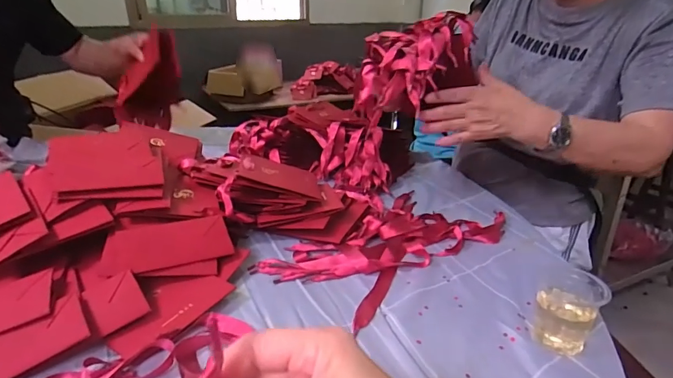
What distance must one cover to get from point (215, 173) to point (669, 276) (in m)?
2.03

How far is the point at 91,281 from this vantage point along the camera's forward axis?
0.52 meters

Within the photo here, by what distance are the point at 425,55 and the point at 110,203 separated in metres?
0.49

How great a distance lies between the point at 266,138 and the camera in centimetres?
86.2

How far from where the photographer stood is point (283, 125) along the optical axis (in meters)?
0.89

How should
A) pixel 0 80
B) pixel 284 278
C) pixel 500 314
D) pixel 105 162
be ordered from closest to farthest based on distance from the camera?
pixel 500 314 → pixel 284 278 → pixel 105 162 → pixel 0 80

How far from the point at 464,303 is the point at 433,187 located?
0.36 metres

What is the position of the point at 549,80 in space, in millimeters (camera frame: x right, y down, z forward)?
(381, -193, 760)

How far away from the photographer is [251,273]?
1.955 ft

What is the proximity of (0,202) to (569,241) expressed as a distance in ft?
3.14

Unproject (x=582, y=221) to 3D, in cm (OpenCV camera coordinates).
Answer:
(47.2, 6.2, 81.4)

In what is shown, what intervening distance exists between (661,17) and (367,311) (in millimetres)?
613

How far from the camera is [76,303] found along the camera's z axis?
0.48 m

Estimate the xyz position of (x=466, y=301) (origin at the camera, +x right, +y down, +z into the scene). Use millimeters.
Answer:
(164, 142, 537)

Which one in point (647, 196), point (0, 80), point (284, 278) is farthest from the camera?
point (647, 196)

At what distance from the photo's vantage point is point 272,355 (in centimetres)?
20.0

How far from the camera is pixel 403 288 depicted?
22.17 inches

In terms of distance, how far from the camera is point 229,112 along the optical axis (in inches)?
110.68

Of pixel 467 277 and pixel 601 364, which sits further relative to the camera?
pixel 467 277

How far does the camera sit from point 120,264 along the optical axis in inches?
20.78

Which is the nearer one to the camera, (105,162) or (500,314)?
(500,314)

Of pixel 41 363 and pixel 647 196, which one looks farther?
pixel 647 196

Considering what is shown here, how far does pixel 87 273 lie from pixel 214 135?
0.80m
